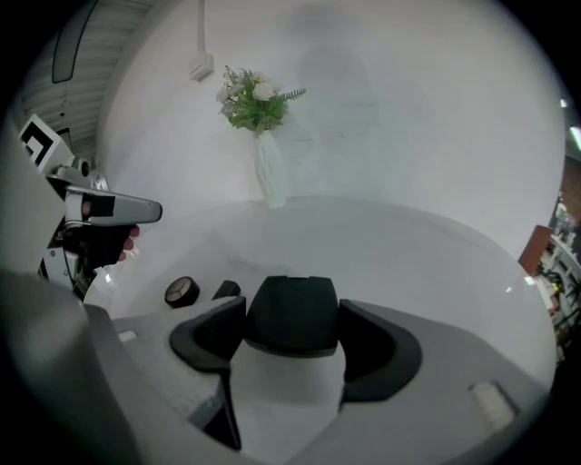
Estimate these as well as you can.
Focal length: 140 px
Q1. Which object lies further away from the lens, the spot at pixel [250, 109] or the spot at pixel [292, 328]?
A1. My answer is the spot at pixel [250, 109].

Q2. What's the difference between how far the spot at pixel [206, 120] is and how far the spot at pixel [175, 248] is from the camera (millimetres)?
A2. 99 mm more distance.

Q3. how about the spot at pixel [289, 268], is it farther than 420 mm from the camera
(yes/no)
A3. no

Q4. the depth at the spot at pixel [272, 287] (millimetres)?
A4. Estimated at 114 mm.

Q5. depth from camera for the spot at pixel [294, 306]
Give it in millimetres.
A5. I'd say 102 mm.

Q6. how far the spot at pixel [175, 248] from the spot at pixel [292, 328]
Give it in millimetres.
A6. About 355 mm.

Q7. In three-dimensional space, how far apart are the spot at pixel [250, 109] and the spot at pixel [289, 268] (millimetres)?
A7. It's about 321 mm.

Q8. Can you estimate how far the spot at pixel [272, 287] is from the spot at pixel [206, 120] (millimetres)?
A8. It comes to 630 mm.

